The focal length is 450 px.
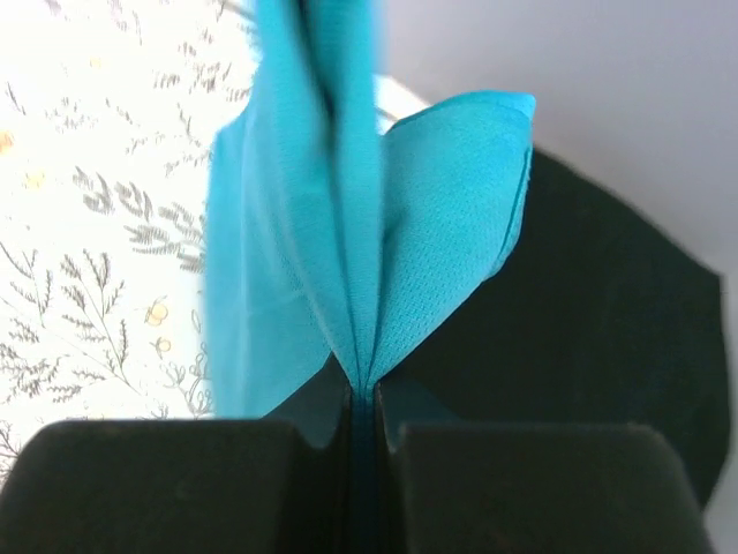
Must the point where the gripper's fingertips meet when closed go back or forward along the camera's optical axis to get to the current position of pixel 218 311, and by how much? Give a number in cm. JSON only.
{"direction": "forward", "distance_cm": 11.0}

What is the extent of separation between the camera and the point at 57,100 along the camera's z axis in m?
0.254

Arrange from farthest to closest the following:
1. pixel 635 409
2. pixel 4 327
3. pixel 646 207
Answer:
pixel 646 207 > pixel 635 409 > pixel 4 327

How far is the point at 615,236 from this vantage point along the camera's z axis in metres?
0.275

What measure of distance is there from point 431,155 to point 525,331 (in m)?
0.162

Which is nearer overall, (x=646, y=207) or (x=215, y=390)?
(x=215, y=390)

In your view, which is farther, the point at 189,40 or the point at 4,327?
the point at 189,40

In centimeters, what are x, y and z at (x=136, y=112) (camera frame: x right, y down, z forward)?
(-13.8, -10.0, 26.5)

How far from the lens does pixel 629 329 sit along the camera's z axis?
0.272 meters

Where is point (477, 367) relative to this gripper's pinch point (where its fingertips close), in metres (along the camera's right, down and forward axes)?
(0.059, 0.026, 0.091)

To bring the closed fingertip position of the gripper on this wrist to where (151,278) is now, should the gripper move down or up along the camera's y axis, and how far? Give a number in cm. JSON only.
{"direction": "up", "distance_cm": 2.1}

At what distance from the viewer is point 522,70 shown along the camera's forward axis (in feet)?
0.827

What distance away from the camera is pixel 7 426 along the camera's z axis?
247 mm

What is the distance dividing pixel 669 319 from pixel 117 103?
0.362 m

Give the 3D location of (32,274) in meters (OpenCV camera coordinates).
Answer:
(-0.188, -0.004, 0.250)

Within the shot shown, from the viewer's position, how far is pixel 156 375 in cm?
26.7

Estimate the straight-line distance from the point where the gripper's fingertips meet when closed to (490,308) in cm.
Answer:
11.9

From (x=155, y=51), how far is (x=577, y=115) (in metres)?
0.251

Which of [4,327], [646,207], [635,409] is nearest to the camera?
[4,327]

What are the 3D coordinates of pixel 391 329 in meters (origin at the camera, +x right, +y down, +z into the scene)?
(0.005, 0.011, 0.103)

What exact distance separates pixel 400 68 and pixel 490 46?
0.209ft

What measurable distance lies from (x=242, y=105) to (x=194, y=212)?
7.4 centimetres

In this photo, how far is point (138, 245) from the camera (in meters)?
0.265

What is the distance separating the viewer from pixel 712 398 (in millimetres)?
287

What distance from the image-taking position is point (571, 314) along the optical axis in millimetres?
260

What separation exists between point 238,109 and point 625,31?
0.215 metres
